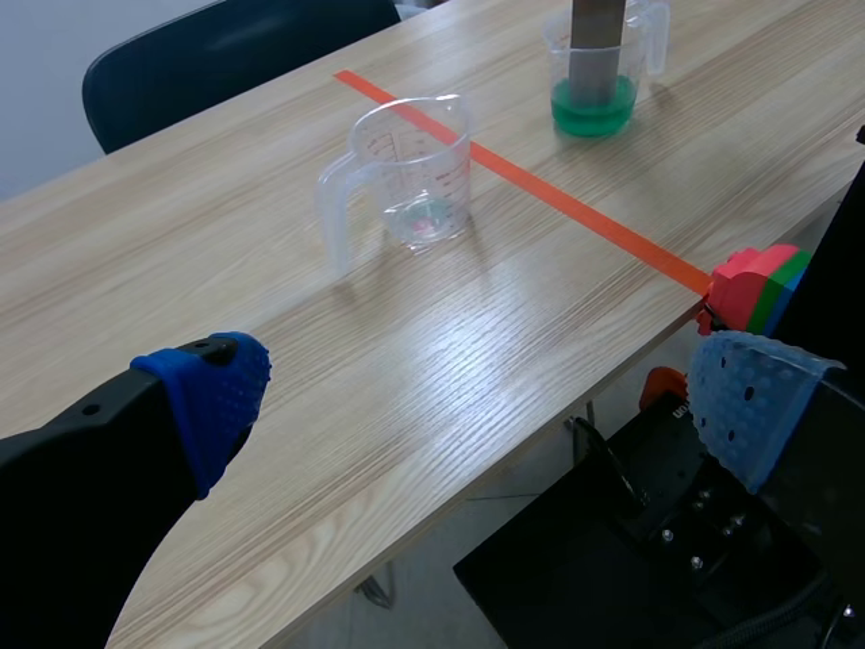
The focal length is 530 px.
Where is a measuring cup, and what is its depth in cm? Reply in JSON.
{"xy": [412, 172], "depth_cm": 37.2}
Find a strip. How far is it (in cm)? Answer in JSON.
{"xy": [650, 253], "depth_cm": 39.0}
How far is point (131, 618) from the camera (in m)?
0.28
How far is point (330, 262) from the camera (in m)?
0.44
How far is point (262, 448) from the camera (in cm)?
33.3
